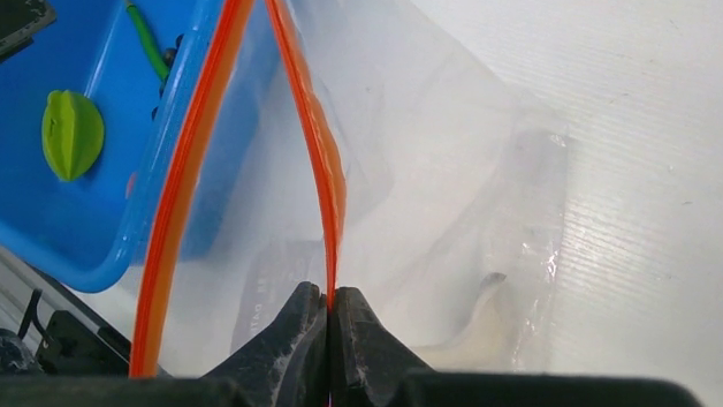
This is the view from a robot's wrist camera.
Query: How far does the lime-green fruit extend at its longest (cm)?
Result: 9.1cm.
